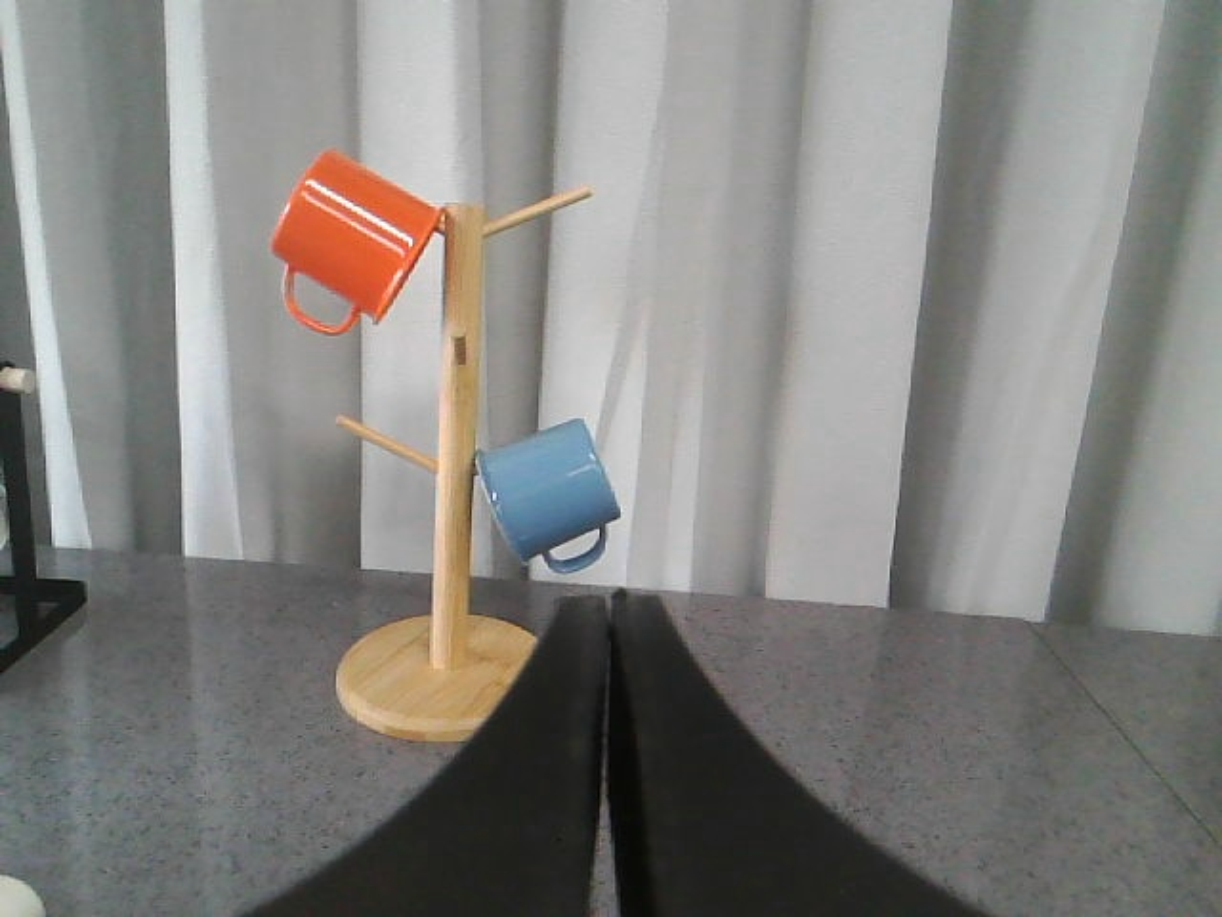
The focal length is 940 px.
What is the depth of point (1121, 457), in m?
0.717
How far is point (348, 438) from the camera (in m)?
0.741
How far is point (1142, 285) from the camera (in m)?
0.681
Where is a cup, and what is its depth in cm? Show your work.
Pixel: (354, 230)
Edge pixels: (281, 216), (401, 282)
Size in pixels = √((401 − 281)² + (282 − 216)²) = 137 px
True size ≈ 6.8 cm
Distance = focal length × true size / size in pixels = 940 × 6.8 / 137 = 46.7 cm
